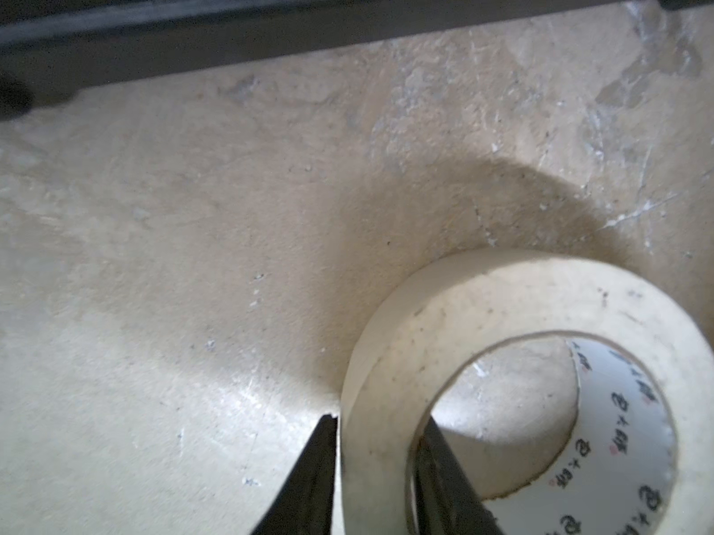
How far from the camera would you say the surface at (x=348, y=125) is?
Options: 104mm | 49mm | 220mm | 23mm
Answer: 104mm
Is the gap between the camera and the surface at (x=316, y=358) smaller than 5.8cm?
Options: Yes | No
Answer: No
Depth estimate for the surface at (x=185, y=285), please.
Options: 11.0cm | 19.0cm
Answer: 11.0cm
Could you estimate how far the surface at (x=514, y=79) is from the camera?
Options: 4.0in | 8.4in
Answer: 4.0in
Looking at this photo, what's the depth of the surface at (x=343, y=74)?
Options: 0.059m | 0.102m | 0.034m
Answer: 0.102m
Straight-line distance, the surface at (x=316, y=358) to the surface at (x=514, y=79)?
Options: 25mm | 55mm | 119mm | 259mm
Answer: 119mm
